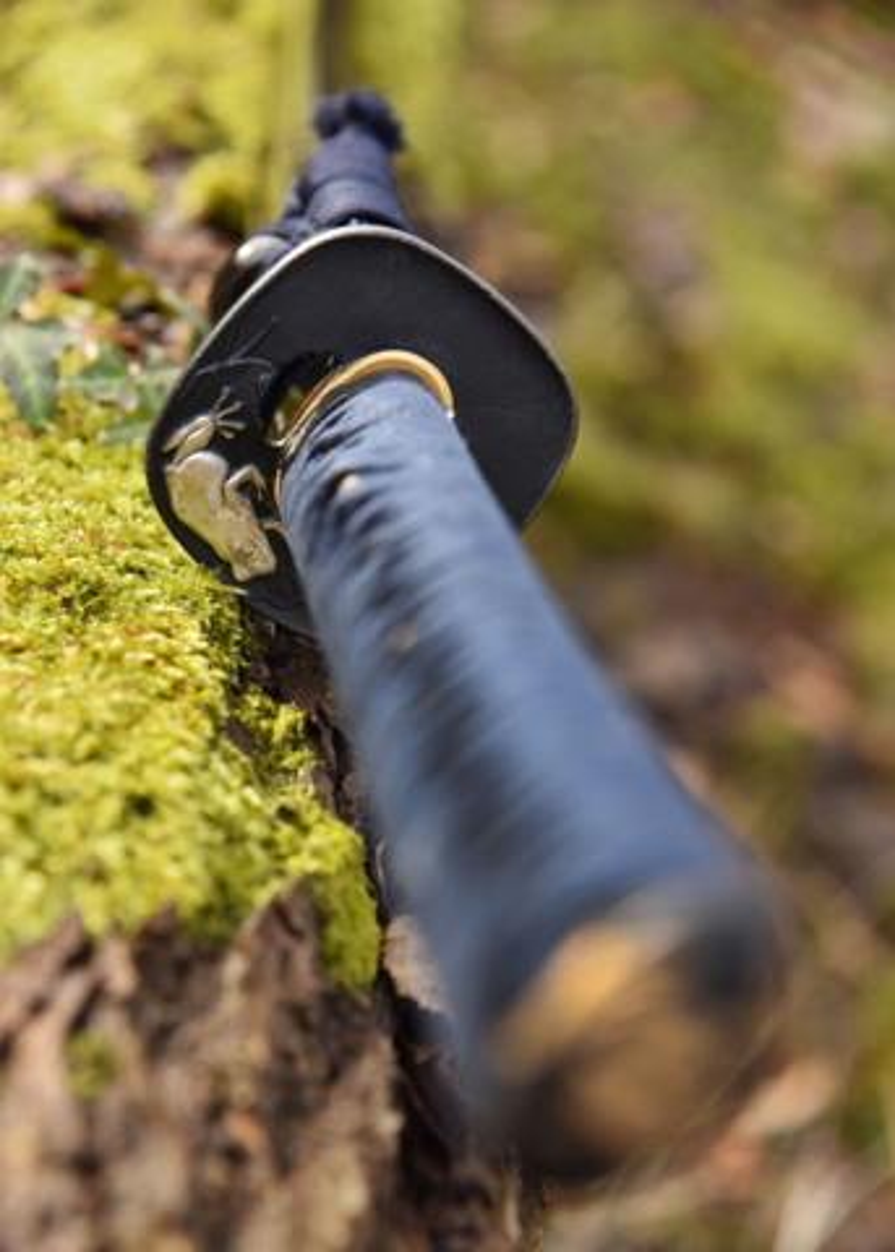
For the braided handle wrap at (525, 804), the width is 1.6 inches.
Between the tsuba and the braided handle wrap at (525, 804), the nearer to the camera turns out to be the braided handle wrap.
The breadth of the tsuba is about 3.1 inches.
